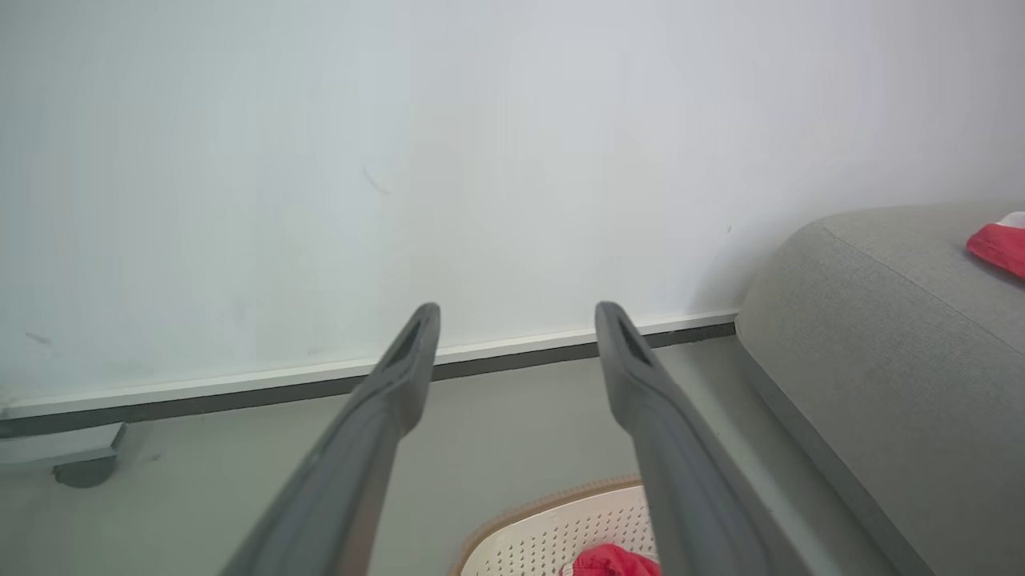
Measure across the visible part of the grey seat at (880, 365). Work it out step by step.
True span ~ 41.9 cm
Opposite edges: (880, 209), (880, 546)
Span in the image = 546 - 209 = 337 px
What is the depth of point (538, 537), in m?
0.402
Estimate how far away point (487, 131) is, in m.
0.453
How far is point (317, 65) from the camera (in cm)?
37.8
